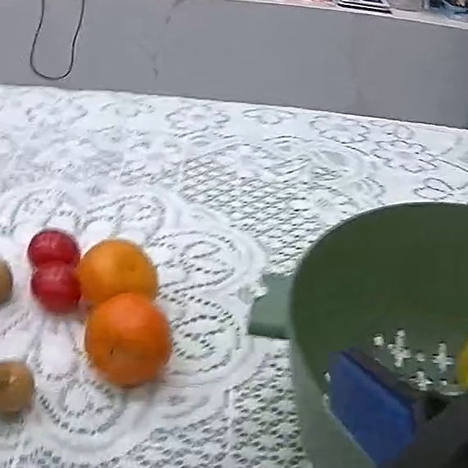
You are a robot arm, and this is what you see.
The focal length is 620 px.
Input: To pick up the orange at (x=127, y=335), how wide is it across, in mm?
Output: 41 millimetres
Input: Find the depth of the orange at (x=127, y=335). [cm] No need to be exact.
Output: 28 centimetres
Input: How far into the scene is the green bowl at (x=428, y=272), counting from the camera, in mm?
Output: 301 millimetres
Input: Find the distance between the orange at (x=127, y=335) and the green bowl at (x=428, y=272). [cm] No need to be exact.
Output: 16 centimetres
